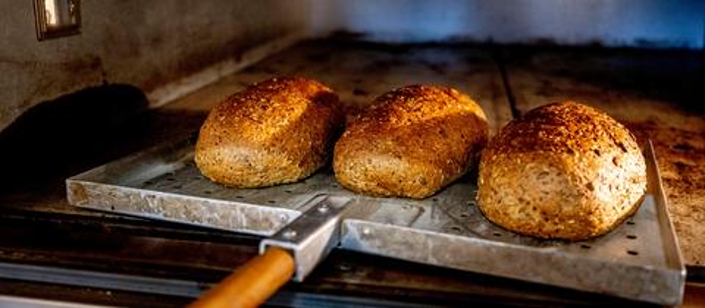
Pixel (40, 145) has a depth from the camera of 55.2 in.
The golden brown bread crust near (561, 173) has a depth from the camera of 42.1 in.
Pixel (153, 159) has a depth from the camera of 51.2 in.
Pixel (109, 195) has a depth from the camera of 46.9 in.
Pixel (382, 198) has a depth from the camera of 46.6 in.
